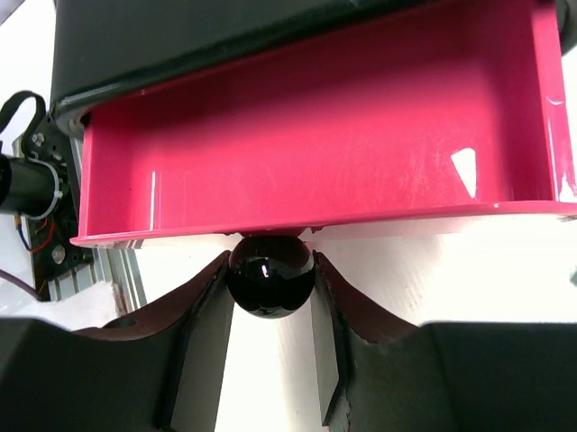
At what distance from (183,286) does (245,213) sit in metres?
0.048

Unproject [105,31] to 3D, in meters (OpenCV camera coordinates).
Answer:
(-0.063, -0.065, 0.120)

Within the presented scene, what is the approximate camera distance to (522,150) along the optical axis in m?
0.096

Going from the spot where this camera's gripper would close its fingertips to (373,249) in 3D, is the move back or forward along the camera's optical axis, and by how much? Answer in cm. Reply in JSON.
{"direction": "forward", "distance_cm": 10.8}

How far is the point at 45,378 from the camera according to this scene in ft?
0.119

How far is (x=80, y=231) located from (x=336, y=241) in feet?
0.573

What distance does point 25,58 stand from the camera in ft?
1.543

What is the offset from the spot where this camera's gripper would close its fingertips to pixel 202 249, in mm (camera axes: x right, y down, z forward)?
(-72, 9, 172)

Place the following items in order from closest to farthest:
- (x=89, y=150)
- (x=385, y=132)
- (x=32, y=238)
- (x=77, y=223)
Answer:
(x=385, y=132) < (x=89, y=150) < (x=77, y=223) < (x=32, y=238)

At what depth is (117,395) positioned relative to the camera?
2.03 inches

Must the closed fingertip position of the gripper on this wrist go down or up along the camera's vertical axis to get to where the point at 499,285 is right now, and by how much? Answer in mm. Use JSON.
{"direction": "down", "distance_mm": 25}

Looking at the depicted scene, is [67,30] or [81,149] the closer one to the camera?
[67,30]

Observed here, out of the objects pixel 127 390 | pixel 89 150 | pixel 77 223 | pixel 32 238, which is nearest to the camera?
pixel 127 390

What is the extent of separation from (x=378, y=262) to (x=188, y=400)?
0.200 meters

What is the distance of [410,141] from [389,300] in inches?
6.20

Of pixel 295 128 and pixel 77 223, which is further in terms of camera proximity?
pixel 77 223

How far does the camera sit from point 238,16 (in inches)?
3.81

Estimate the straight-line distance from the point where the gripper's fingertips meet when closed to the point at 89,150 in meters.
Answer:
0.093

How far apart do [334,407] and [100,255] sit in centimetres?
36.8

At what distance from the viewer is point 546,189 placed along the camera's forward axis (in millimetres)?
85

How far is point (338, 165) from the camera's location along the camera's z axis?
0.127 meters

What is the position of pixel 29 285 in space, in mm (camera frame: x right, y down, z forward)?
(-310, 77, 416)

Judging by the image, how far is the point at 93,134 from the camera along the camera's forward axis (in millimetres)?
152

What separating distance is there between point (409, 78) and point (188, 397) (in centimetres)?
11.8

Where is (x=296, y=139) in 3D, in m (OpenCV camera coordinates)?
(0.003, -0.031, 0.136)

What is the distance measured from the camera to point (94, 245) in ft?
0.454

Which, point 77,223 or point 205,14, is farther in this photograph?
point 77,223
